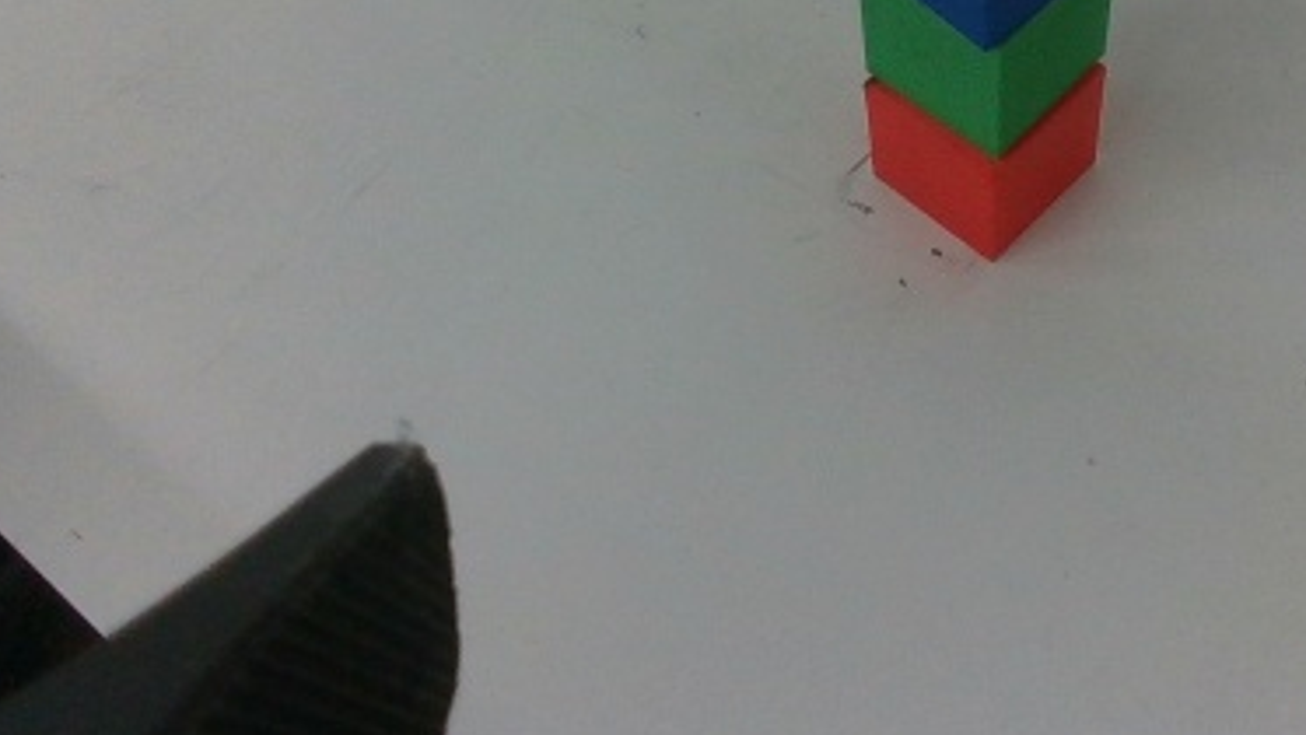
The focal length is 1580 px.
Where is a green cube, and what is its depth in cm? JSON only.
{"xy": [985, 92], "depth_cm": 41.6}
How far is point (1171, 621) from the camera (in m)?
0.421
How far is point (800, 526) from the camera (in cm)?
44.0
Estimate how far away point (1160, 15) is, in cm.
54.1
